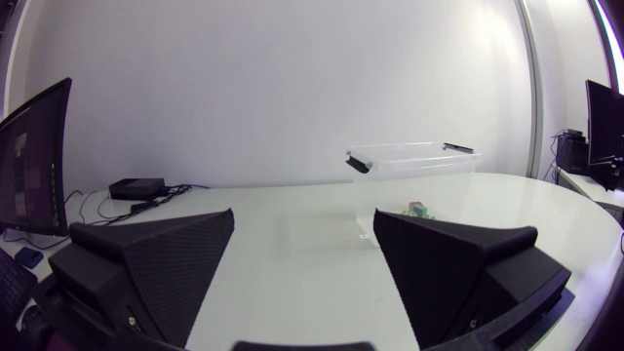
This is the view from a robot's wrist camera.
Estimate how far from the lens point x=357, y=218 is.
The depth is 50.1 centimeters.
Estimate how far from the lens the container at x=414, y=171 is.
The depth is 34.6 centimeters.
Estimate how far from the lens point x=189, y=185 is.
The depth is 78.9 centimeters.
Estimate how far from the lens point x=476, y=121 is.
The depth is 79.5 centimeters.
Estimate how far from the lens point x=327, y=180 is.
The depth is 82.0 centimeters.
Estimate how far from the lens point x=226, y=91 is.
The depth is 73.6 centimeters.
